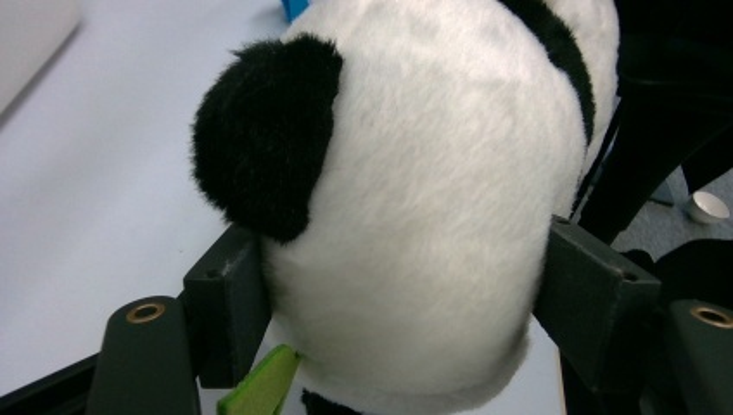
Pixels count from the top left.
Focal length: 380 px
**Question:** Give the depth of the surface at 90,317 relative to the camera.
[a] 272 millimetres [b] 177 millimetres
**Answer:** b

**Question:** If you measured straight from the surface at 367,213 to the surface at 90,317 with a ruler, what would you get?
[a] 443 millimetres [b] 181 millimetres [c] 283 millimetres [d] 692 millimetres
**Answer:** b

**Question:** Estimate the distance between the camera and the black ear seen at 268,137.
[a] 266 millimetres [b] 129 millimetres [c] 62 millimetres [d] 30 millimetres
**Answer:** c

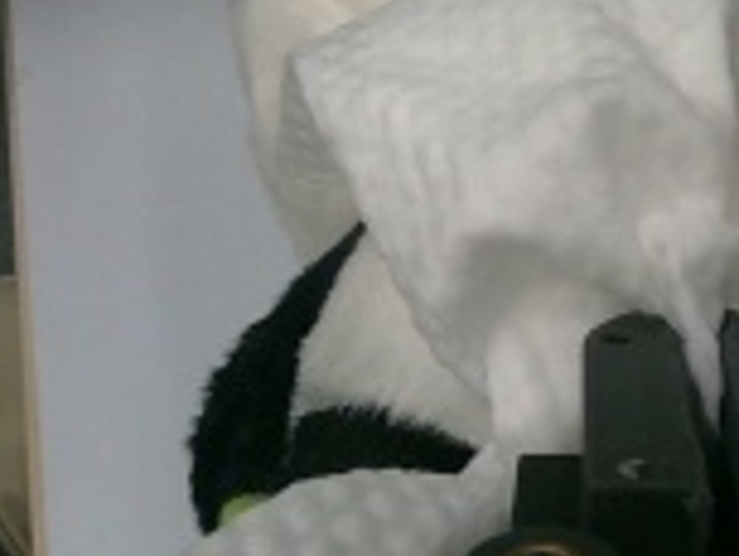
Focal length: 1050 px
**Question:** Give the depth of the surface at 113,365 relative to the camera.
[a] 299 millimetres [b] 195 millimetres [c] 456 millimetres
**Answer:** a

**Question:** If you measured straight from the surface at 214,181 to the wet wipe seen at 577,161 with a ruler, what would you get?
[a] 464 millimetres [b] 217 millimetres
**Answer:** b

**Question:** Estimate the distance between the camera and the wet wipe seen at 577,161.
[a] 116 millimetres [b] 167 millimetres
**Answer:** a

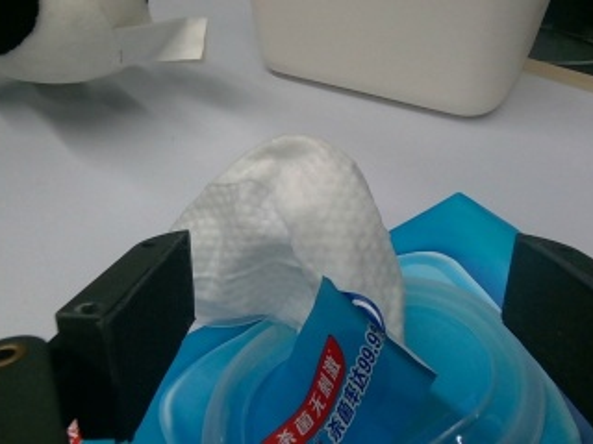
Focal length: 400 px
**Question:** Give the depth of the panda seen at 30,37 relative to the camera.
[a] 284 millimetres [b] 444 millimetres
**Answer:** a

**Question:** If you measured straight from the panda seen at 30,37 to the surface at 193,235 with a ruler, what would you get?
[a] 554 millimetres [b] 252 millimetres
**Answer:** b

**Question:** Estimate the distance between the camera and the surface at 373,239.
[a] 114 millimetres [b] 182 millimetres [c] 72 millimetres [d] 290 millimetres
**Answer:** a

